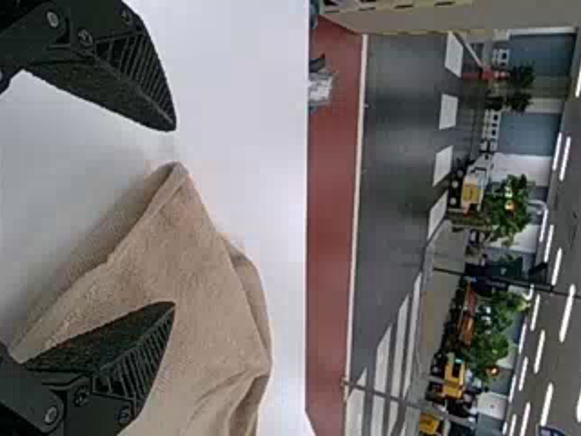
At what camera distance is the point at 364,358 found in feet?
13.105

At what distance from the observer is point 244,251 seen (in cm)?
41.5

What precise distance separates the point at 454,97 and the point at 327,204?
567.2 cm

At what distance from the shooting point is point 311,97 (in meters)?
1.985

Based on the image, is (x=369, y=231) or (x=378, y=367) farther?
(x=378, y=367)

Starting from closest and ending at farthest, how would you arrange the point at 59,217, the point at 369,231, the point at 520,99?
1. the point at 59,217
2. the point at 369,231
3. the point at 520,99

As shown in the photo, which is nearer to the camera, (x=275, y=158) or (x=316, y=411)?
(x=275, y=158)

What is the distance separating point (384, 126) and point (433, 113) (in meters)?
2.352

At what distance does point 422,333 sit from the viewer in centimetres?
721.9

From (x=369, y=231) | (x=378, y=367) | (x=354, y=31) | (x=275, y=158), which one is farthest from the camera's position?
(x=378, y=367)

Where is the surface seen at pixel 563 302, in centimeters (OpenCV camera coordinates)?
(578.3, 179.3, 779.7)

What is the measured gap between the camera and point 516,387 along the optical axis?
11.154 metres

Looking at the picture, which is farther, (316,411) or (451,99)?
(451,99)

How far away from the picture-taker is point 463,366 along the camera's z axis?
29.453 feet

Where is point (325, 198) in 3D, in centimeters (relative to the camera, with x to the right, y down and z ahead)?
(23.8, -12.6, 259.0)

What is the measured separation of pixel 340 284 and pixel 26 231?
290.2cm

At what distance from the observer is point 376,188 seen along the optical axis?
140.74 inches

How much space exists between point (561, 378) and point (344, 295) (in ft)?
21.772

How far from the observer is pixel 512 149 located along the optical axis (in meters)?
12.762

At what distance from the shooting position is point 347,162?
9.354 ft

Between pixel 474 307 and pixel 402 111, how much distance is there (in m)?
9.228

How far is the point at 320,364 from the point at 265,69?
2814mm

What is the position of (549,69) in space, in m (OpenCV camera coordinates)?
(8.137, -4.668, 11.587)
